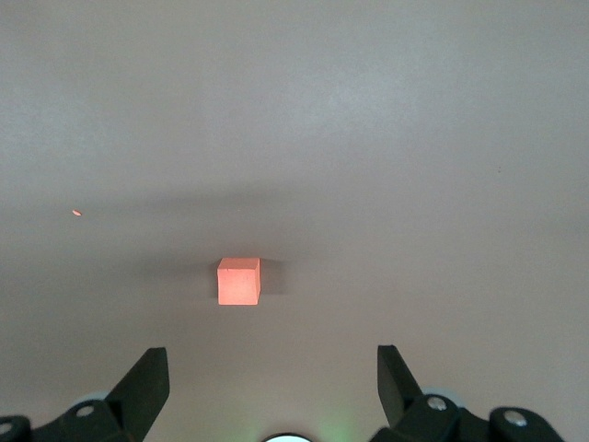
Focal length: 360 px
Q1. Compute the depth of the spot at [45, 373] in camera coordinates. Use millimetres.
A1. 663 mm or so.

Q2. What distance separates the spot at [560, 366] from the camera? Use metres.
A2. Close to 0.664 m.

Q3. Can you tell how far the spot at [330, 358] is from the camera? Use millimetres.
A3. It's 659 mm away.

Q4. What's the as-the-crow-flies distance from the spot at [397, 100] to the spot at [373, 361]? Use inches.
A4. About 18.2 in.

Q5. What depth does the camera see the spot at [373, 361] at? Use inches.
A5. Around 26.0 in.

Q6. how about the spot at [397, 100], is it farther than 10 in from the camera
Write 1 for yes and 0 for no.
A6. 1

